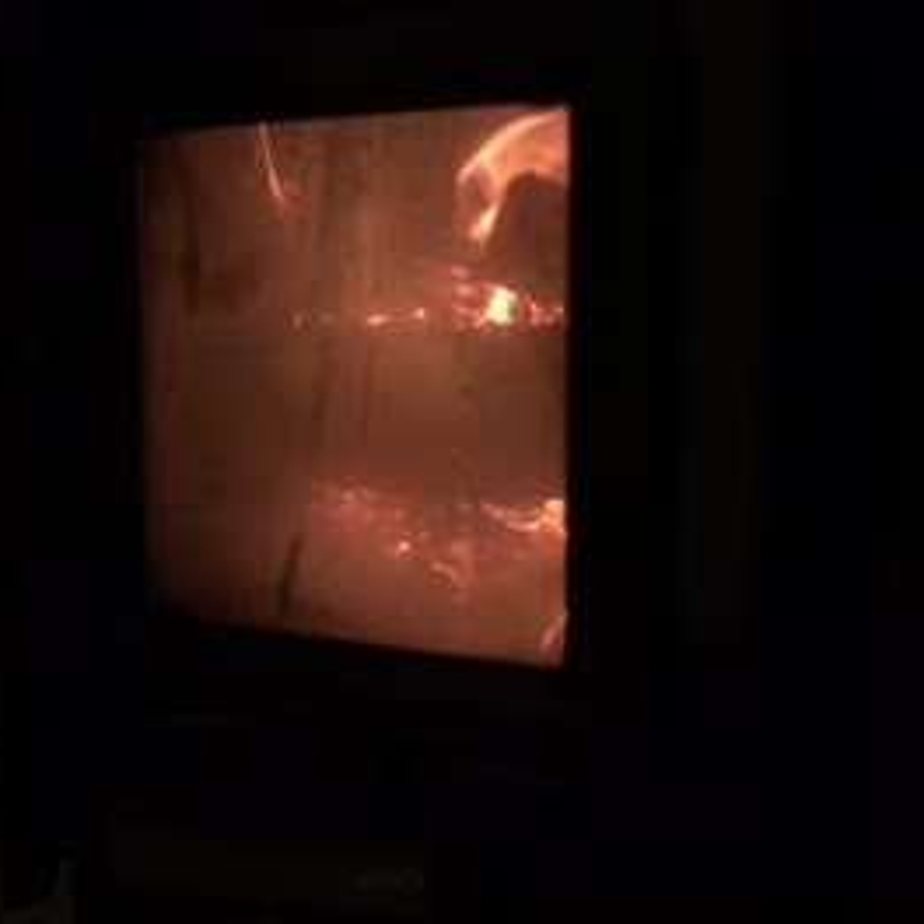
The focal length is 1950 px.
Input: Give the depth of the burning log at (530, 239) relative to the camera. (in m)
Output: 1.31 m
Input: Looking at this photo, what's the depth of point (71, 684)? (in m)
Output: 1.49 m
Input: Give the depth of point (827, 96) relative to the camera. (in m)
Output: 1.26 m
Input: Can you tell how far point (176, 631) is from the camera? (in m)
Output: 1.43 m
Input: Give me the range from the camera to point (656, 757). (in m)
Output: 1.27 m
